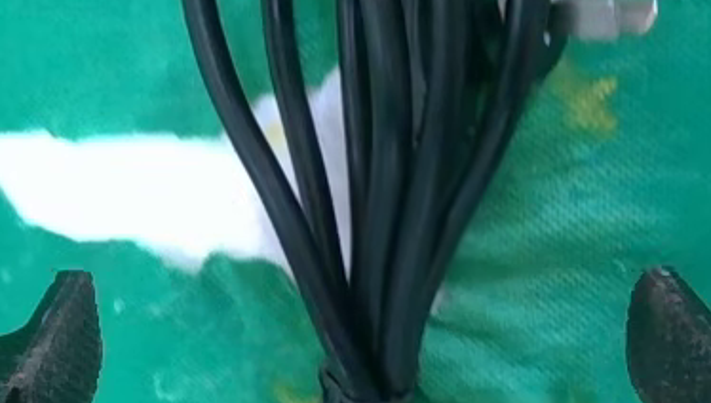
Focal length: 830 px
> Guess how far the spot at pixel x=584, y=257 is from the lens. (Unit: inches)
6.6 inches
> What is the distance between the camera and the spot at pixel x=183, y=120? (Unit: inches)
7.0 inches
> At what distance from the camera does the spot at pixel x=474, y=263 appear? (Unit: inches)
6.7 inches
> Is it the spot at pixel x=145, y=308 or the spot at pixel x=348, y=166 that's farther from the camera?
the spot at pixel x=145, y=308
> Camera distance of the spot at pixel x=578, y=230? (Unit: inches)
6.6 inches
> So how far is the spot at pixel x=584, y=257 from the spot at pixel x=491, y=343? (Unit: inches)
1.0 inches
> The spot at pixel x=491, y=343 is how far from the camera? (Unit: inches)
6.8 inches
